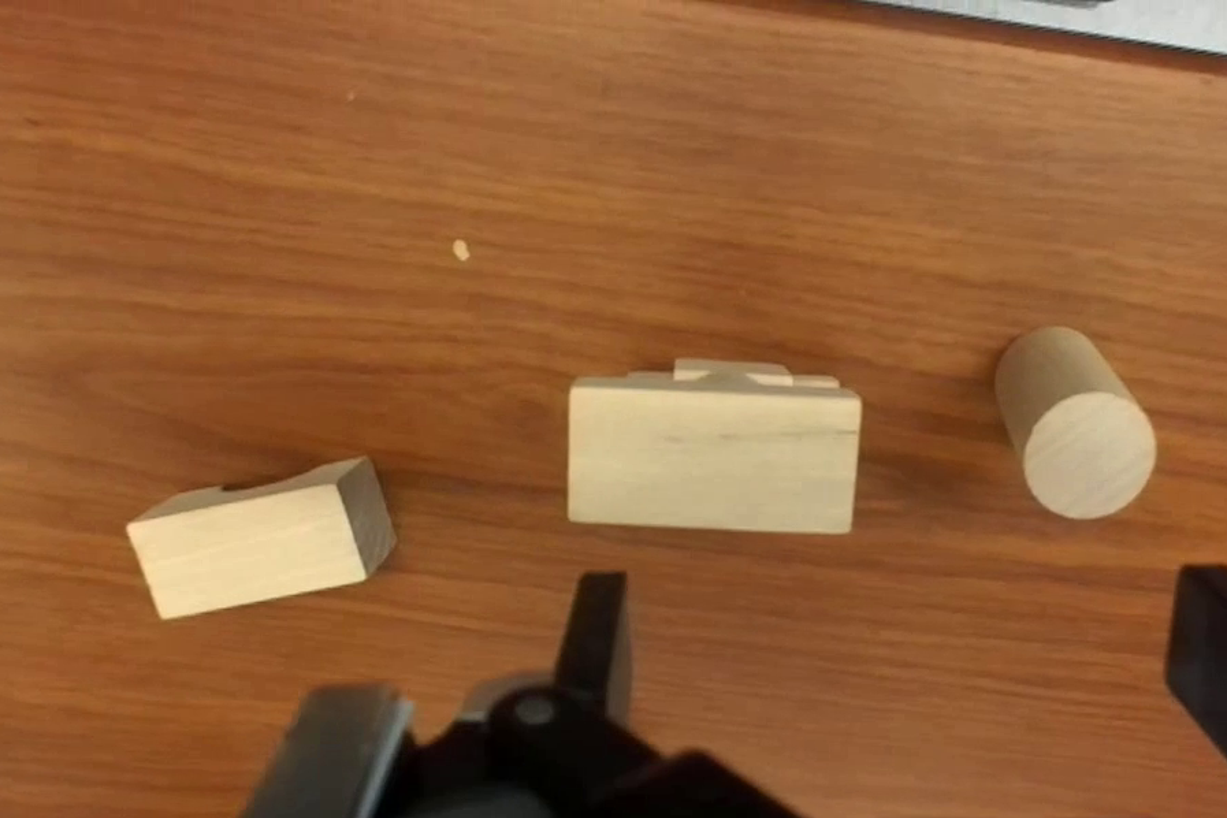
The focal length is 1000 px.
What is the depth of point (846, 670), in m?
0.326
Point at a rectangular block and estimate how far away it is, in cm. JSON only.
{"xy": [282, 538], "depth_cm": 28.1}
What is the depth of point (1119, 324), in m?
0.289
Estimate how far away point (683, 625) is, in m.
0.322
